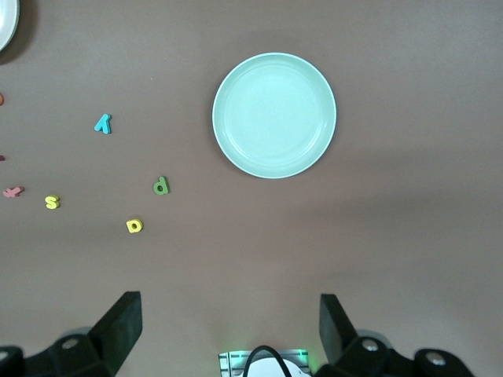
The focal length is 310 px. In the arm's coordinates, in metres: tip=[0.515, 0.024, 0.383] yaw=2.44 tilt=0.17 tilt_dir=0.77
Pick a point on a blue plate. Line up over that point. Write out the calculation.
Blue plate: at (275, 111)
Where the gripper would land: (248, 163)
Gap right in the picture: about 0.047 m
Gap up in the picture: about 0.085 m
Picture right, in the arm's axes = (cos(yaw), sin(yaw)) = (cos(2.44), sin(2.44)) = (-0.764, 0.645)
Picture up, in the arm's axes = (-sin(yaw), cos(yaw)) = (-0.645, -0.764)
Move = gap right * picture right + gap up * picture up = 0.047 * (-0.764, 0.645) + 0.085 * (-0.645, -0.764) = (-0.091, -0.035) m
Goal = tip + move = (0.515, 0.024) + (-0.091, -0.035) = (0.424, -0.011) m
Length of the move = sqrt((-0.091)^2 + (-0.035)^2) = 0.097 m
Lined up already (within 0.02 m)? 0.097 >= 0.02, so no
